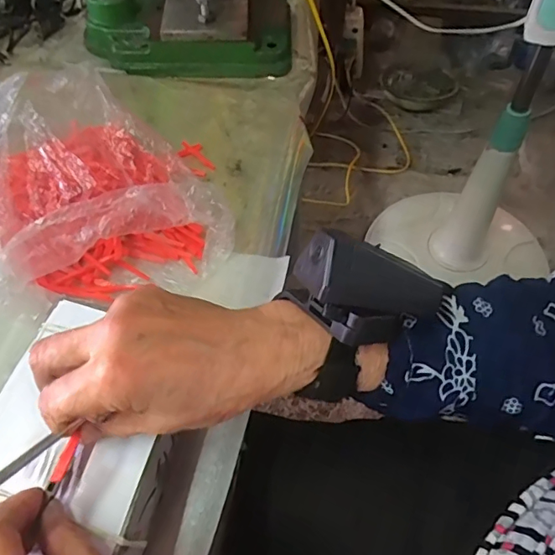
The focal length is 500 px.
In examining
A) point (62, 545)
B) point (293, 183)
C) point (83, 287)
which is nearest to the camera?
point (62, 545)

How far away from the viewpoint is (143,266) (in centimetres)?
41.0

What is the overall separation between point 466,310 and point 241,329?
0.13 metres

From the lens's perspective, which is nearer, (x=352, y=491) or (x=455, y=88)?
(x=352, y=491)

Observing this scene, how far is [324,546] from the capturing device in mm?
345

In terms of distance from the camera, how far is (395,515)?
34.6cm

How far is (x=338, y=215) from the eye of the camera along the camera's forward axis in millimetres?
1196

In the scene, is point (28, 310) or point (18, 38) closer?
point (28, 310)

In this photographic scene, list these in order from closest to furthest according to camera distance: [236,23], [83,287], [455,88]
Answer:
[83,287]
[236,23]
[455,88]

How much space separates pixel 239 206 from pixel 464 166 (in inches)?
42.56

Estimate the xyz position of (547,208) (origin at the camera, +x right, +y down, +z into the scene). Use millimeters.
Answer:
(637, -165, 1210)

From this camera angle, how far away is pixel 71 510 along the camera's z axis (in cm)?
25.3

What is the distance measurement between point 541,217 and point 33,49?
1093 millimetres

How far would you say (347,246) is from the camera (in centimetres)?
22.7

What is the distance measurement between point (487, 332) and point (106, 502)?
221 millimetres

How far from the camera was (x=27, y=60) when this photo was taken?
0.60 meters

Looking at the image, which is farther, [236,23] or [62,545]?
[236,23]

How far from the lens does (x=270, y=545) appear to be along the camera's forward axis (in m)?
0.35

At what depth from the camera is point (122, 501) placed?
0.843 feet

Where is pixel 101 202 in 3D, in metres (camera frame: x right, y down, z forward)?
(-0.129, -0.055, 0.357)

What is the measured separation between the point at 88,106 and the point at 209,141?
137 millimetres

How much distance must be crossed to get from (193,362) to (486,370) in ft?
0.53

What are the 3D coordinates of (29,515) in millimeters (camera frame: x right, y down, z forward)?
(-115, 110, 227)
